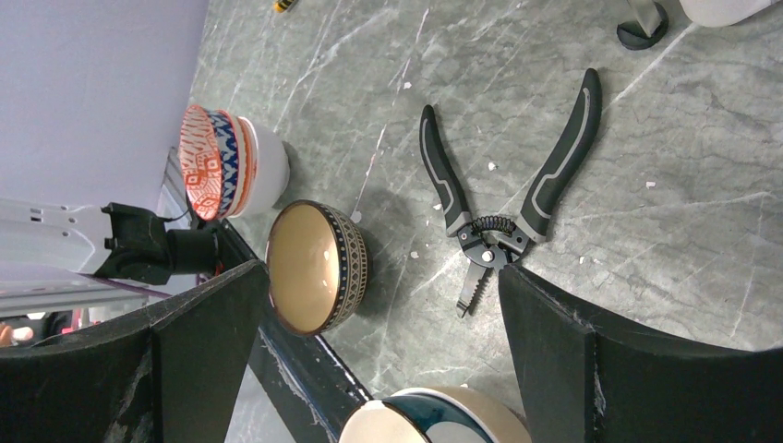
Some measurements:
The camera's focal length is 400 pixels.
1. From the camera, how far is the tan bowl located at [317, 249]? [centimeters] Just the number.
37.5
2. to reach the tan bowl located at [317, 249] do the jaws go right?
no
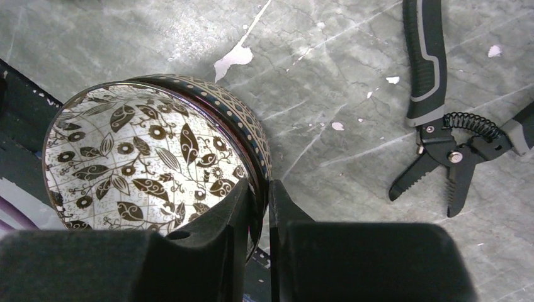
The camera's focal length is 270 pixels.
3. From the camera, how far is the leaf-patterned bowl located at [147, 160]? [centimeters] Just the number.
17.1
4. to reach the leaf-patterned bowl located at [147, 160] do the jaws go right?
no
